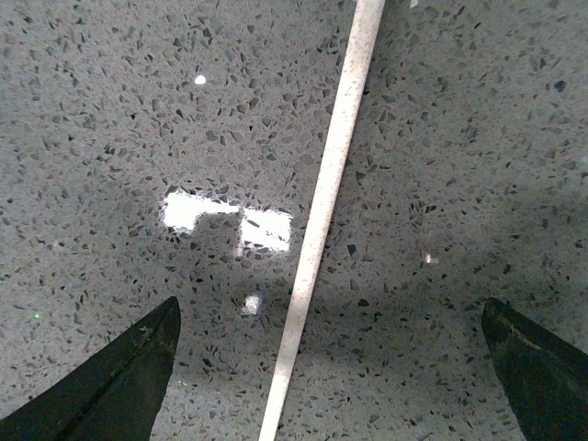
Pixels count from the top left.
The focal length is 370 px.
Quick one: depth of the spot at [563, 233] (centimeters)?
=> 10.1
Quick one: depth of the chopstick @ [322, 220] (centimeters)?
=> 10.4
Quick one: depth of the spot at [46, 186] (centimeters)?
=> 11.1
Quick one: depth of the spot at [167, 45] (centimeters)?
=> 9.9
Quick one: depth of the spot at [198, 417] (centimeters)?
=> 12.5
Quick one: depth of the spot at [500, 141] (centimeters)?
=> 9.7
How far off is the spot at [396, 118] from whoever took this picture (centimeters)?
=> 9.8
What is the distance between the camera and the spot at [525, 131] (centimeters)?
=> 9.7
